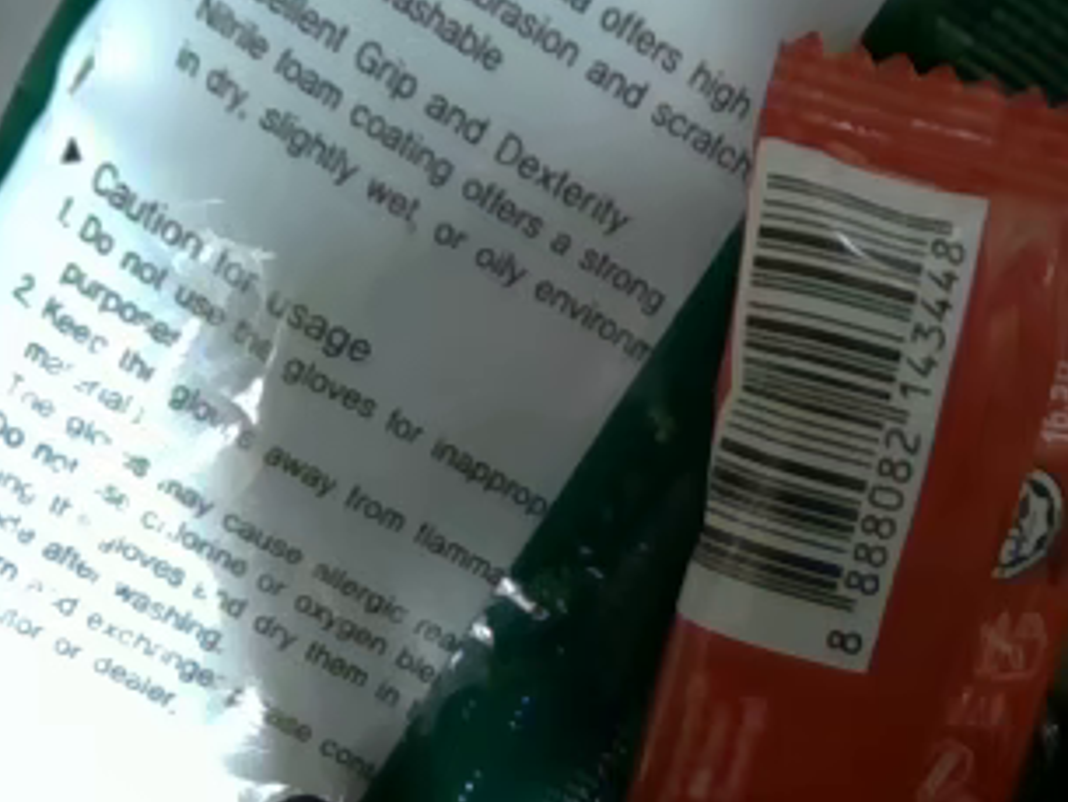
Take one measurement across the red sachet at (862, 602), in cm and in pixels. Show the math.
True size ≈ 2.0 cm
Edge pixels: (692, 560), (970, 630)
Size in the image = √((970 - 692)² + (630 - 560)²) = 287 px
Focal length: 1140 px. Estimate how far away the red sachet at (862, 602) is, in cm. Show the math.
Distance from the camera = focal length × true size / size in the image = 1140 × 2.0 / 287 = 7.9 cm
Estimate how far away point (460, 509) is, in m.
0.090
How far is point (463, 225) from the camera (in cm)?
8.5
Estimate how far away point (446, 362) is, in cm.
8.8
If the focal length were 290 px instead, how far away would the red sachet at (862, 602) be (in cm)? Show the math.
Distance from the camera = focal length × true size / size in the image = 290 × 2.0 / 287 = 2.0 cm
